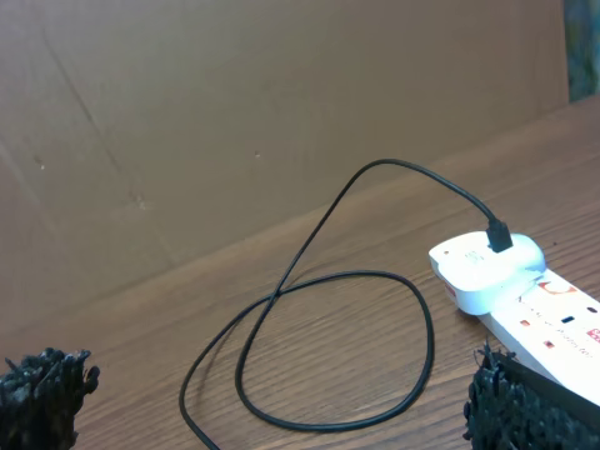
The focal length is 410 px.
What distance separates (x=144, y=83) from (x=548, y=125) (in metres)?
0.571

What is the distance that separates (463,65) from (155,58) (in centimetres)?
43.1

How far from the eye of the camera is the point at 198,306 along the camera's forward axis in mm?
514

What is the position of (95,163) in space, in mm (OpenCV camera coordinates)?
(-298, -90, 575)

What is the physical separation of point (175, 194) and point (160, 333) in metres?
0.214

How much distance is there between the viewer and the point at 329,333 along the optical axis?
1.260 ft

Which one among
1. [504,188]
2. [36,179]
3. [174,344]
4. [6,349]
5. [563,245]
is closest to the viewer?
[563,245]

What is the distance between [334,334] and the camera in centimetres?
38.0

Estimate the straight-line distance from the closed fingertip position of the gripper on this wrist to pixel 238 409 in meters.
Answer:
0.280

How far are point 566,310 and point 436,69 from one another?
1.362 ft

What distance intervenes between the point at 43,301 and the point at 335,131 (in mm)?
546

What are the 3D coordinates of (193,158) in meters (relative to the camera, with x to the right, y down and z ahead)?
(-0.158, -0.098, 0.590)

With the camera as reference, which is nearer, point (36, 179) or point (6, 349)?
point (36, 179)

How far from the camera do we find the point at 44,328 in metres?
0.631

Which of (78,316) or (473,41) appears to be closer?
(473,41)

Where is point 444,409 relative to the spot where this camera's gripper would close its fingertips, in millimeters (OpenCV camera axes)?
(102, 90, 183)

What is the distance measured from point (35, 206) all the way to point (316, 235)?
42.2 centimetres

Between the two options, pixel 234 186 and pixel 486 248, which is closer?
pixel 486 248

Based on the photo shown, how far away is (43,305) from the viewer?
2.131ft

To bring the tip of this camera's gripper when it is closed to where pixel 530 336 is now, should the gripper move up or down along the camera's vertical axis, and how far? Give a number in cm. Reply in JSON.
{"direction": "down", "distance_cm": 3.9}

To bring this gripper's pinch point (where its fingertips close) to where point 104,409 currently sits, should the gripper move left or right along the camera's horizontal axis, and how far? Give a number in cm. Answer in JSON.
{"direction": "left", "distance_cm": 19.5}

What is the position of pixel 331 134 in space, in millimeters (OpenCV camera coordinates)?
(46, -134, 602)

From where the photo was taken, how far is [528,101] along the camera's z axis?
2.043ft

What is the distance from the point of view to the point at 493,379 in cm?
9.0

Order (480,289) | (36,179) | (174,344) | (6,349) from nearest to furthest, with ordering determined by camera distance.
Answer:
(480,289)
(174,344)
(36,179)
(6,349)

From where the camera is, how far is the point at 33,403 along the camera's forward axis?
74mm

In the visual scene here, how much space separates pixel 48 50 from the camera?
514mm
